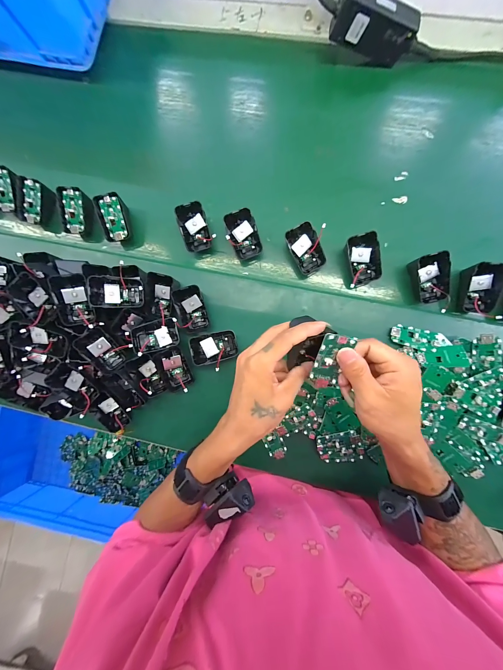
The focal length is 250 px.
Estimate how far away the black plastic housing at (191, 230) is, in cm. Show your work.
Edges: (187, 203), (203, 252)
Actual size ≈ 8.1 cm
Size in the image = √((203 − 187)² + (252 − 203)²) = 52 px
Depth = focal length × actual size / size in the image = 250 × 8.1 / 52 = 38.9 cm
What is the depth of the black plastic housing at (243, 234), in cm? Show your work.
Edges: (235, 211), (249, 260)
Actual size ≈ 7.9 cm
Size in the image = √((249 − 235)² + (260 − 211)²) = 51 px
Depth = focal length × actual size / size in the image = 250 × 7.9 / 51 = 38.7 cm
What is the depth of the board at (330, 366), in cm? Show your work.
Edges: (339, 334), (319, 388)
Actual size ≈ 6.0 cm
Size in the image = √((339 − 319)² + (388 − 334)²) = 58 px
Depth = focal length × actual size / size in the image = 250 × 6.0 / 58 = 25.9 cm
